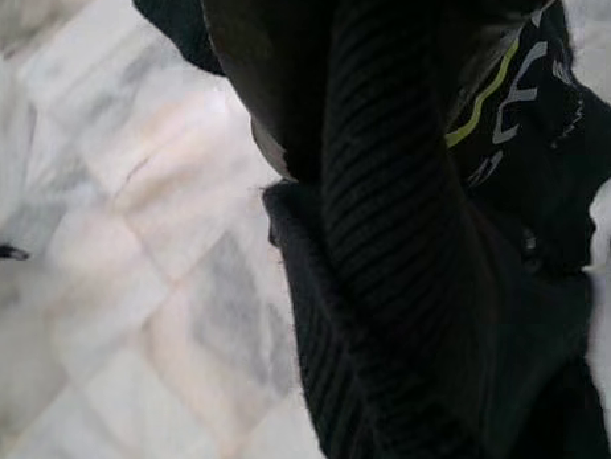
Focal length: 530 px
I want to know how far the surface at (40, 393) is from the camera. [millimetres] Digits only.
935
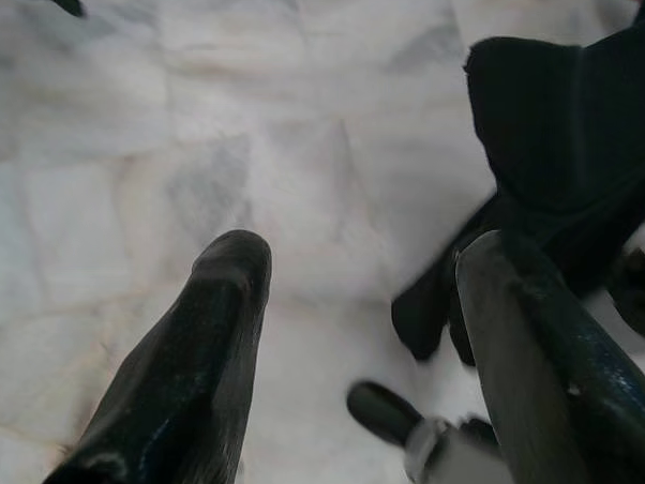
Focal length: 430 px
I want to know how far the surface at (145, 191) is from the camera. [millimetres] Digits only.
755
